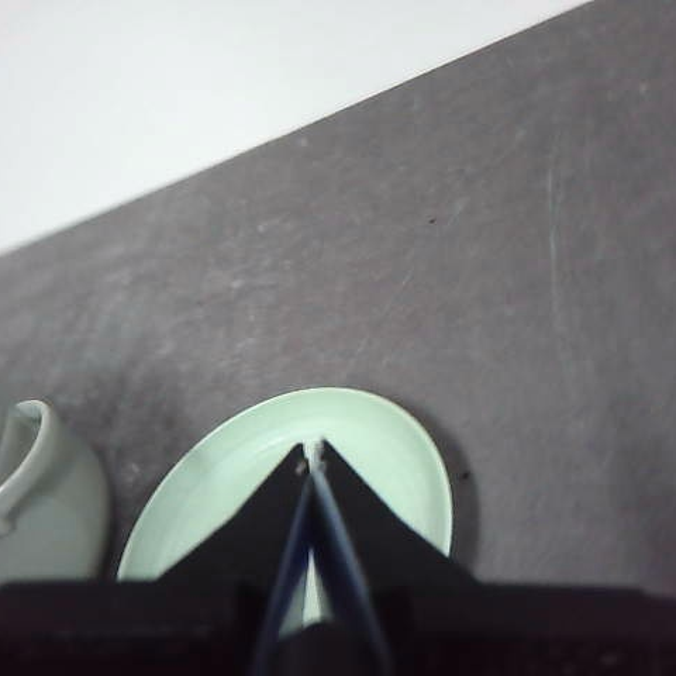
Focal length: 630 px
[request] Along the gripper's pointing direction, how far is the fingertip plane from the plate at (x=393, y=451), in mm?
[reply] roughly 204 millimeters
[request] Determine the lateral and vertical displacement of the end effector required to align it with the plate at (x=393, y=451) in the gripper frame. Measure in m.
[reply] right 0.048 meters / down 0.123 meters
